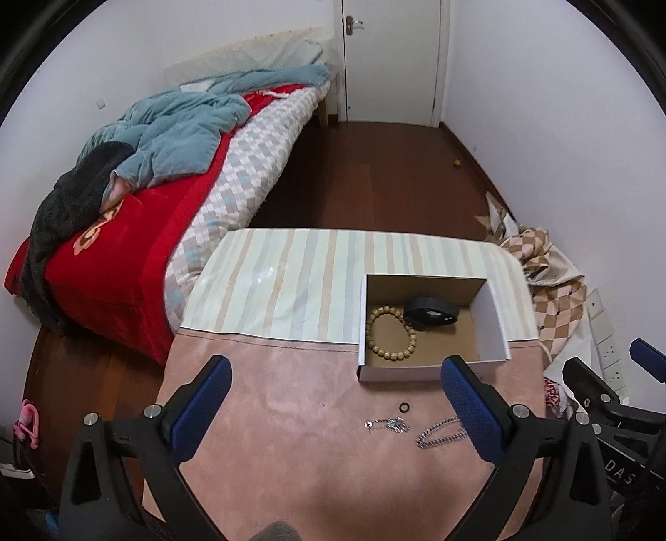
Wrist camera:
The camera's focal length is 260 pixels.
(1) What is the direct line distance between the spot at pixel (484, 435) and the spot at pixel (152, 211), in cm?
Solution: Around 65.7 cm
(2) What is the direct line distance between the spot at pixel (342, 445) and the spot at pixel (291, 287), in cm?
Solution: Around 24.5 cm
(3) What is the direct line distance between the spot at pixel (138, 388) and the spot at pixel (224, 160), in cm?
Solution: Around 86.1 cm
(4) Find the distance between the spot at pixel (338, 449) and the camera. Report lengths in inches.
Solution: Around 10.2 in
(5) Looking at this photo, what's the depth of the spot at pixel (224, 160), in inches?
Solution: Around 24.5 in
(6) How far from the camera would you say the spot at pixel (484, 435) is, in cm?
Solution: Around 6.4 cm
